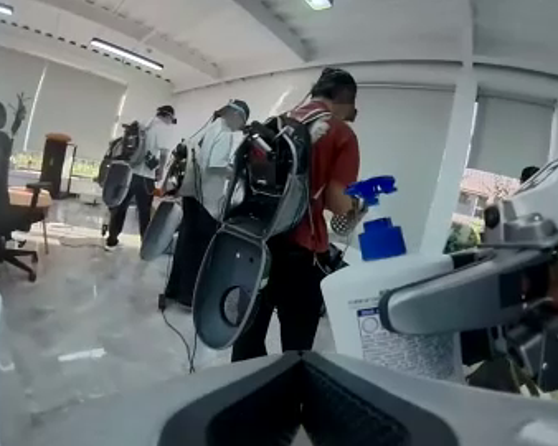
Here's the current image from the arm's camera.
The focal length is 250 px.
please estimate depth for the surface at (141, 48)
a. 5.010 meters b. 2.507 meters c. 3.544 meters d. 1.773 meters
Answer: c. 3.544 meters
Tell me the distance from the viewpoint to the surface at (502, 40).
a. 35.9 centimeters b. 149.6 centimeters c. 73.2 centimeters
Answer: b. 149.6 centimeters
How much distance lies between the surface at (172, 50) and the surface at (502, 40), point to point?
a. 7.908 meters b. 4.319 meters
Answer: b. 4.319 meters
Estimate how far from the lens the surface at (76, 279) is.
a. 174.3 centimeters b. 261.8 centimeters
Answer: a. 174.3 centimeters
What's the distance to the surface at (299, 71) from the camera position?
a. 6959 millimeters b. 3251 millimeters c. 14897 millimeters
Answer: b. 3251 millimeters
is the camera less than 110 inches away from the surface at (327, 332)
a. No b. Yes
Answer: b. Yes
